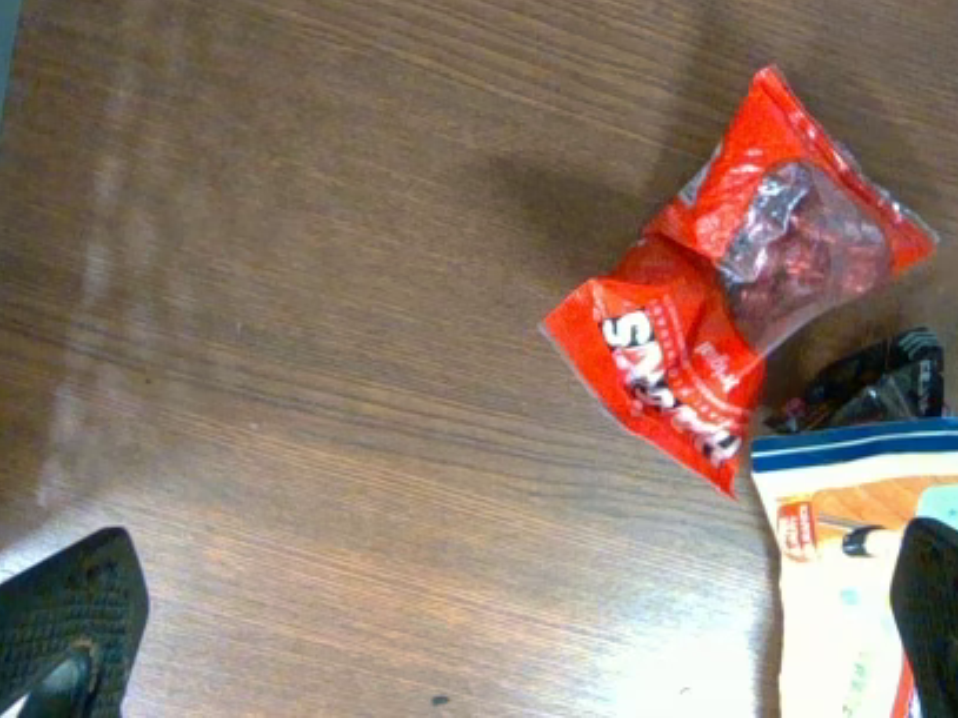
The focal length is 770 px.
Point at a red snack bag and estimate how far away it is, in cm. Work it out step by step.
Position in the image: (782, 236)
Opposite edges: (622, 424), (851, 159)
Apparent size = √((851 − 622)² + (424 − 159)²) = 350 px
Real size ≈ 14.1 cm
Distance from the camera = focal length × real size / apparent size = 770 × 14.1 / 350 = 31.0 cm
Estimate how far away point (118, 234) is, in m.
0.337
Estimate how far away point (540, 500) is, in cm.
35.9
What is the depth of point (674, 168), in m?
0.337
